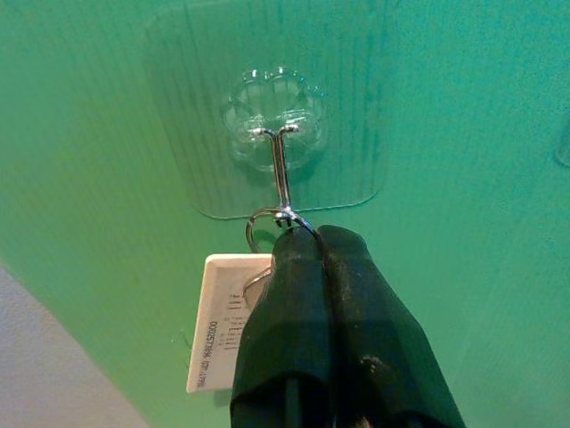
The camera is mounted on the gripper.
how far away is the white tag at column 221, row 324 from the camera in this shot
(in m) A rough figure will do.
0.12 metres.
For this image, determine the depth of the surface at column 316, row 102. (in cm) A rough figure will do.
10 centimetres.
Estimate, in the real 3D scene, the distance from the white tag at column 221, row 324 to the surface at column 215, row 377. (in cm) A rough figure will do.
3 centimetres.
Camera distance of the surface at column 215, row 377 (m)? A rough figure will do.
0.13 metres.
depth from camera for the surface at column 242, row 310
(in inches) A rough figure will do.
5 inches.
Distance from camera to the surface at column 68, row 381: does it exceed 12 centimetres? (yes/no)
Yes.
